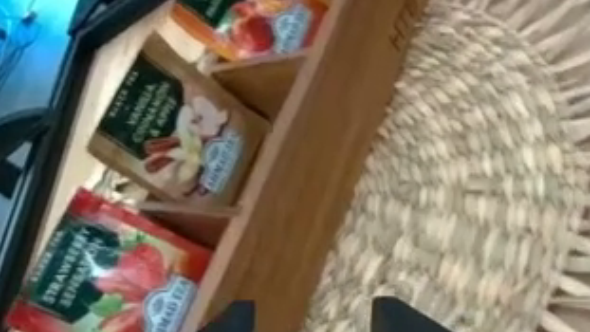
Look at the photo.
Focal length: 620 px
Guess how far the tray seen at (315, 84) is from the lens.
~25 cm
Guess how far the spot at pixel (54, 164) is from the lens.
~48 cm
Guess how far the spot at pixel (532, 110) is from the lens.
~24 cm
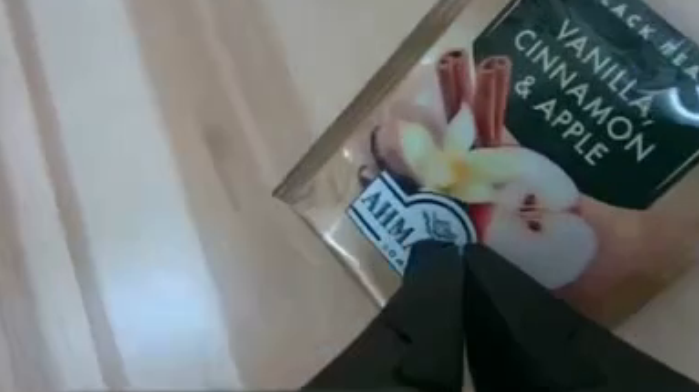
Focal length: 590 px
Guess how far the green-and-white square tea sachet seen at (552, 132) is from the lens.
~10 cm
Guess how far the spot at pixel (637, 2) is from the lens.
~9 cm
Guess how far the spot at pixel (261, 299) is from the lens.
~14 cm
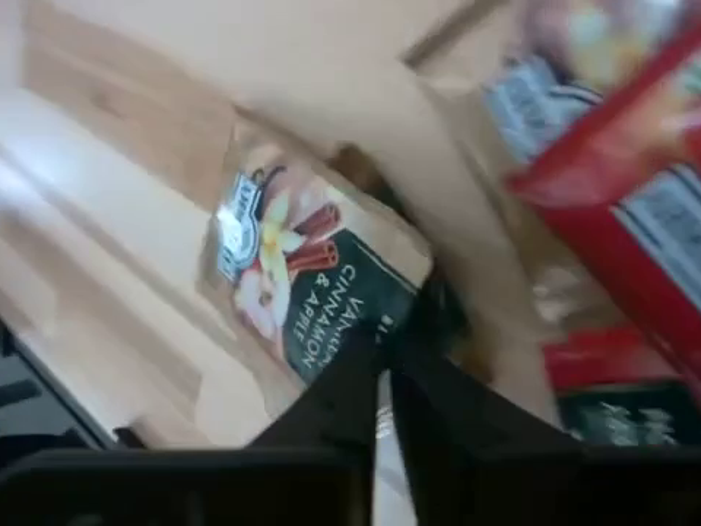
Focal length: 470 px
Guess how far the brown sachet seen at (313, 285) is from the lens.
~12 cm
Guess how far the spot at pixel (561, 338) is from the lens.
~10 cm
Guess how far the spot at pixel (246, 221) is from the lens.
~13 cm
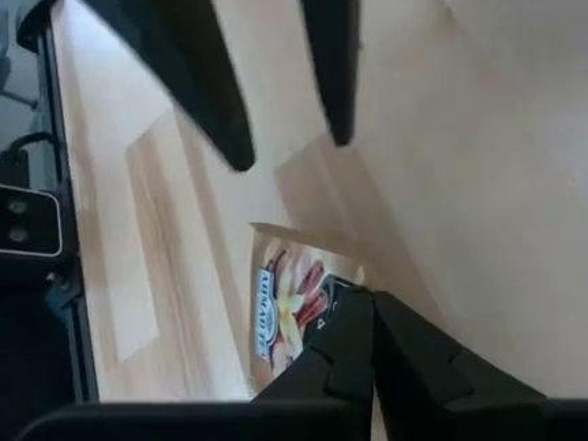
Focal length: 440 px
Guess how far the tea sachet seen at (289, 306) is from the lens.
~14 cm
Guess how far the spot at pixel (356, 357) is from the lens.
~7 cm
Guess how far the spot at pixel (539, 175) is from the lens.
~12 cm
